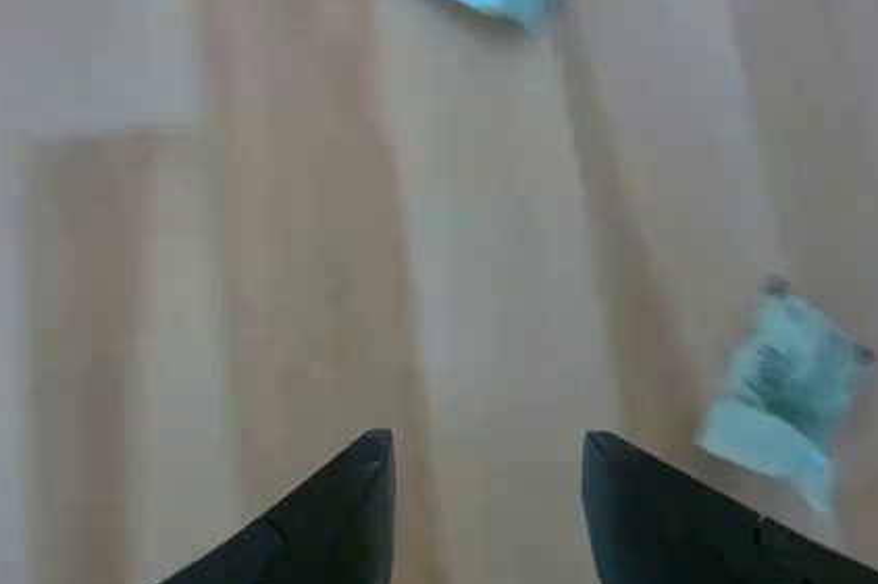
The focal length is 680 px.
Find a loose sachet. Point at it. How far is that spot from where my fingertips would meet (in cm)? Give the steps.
Where the fingertips would meet: pixel (492, 460), depth: about 11.0 cm
Loose sachet: pixel (777, 397), depth: about 15.0 cm
Forward = object depth - fingertip depth = 15.0 - 11.0 = 4.0 cm
Right of the fingertips: about 6.8 cm
Down from the fingertips: about -0.7 cm
Total distance = sqrt(forward^2 + right^2 + down^2) = sqrt(4.0^2 + 6.8^2 + (-0.7)^2) = 7.9 cm
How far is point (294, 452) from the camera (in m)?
0.148
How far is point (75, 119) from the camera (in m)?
0.155
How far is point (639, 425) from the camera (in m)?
0.153
